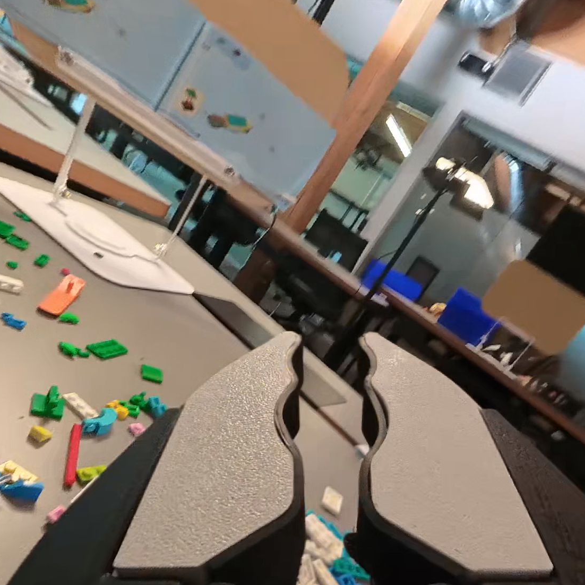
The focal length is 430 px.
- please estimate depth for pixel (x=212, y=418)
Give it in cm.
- ~8.8 cm
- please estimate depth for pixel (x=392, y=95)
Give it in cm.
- ~446.4 cm
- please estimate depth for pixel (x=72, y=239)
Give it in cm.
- ~53.7 cm
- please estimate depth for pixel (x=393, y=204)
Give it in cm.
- ~417.4 cm
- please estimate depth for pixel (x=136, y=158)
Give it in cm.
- ~363.7 cm
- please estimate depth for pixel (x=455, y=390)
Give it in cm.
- ~9.3 cm
